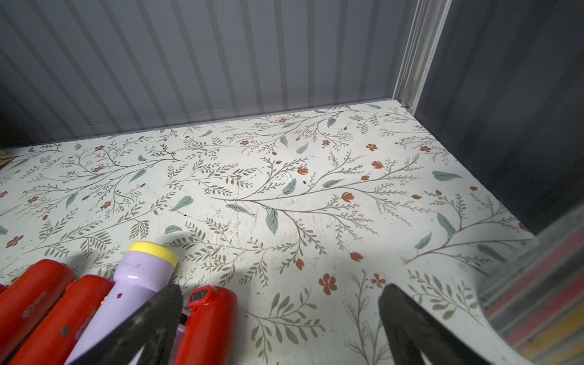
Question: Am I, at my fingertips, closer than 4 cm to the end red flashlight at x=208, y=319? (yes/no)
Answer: No.

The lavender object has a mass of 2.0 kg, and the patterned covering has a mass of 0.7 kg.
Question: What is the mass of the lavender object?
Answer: The lavender object has a mass of 2.0 kg.

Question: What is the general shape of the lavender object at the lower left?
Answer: It is a long, roughly cylindrical shape with a wider end.

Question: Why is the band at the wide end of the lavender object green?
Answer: The band at the wide end of the lavender object is not green; it is yellow.

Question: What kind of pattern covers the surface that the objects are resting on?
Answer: The surface is white with a pattern of leafy branches and small reddish flowers.

